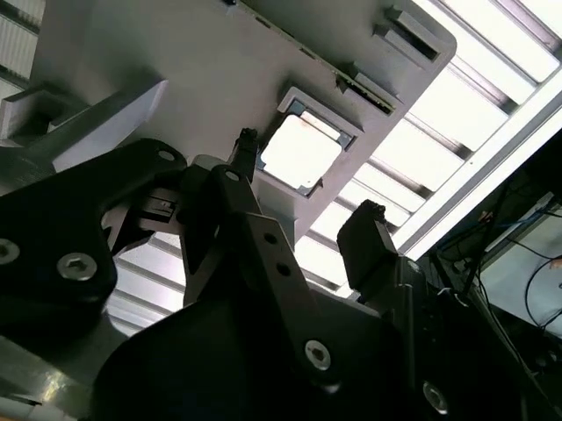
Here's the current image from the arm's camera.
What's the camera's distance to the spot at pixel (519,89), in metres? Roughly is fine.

0.23 metres

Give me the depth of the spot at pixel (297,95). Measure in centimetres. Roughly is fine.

21 centimetres

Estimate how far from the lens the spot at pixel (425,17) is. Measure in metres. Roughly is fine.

0.19 metres

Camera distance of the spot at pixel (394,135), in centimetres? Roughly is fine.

24 centimetres

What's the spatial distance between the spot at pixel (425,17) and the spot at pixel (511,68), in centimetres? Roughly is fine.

7 centimetres

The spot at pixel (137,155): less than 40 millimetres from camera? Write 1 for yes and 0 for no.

0

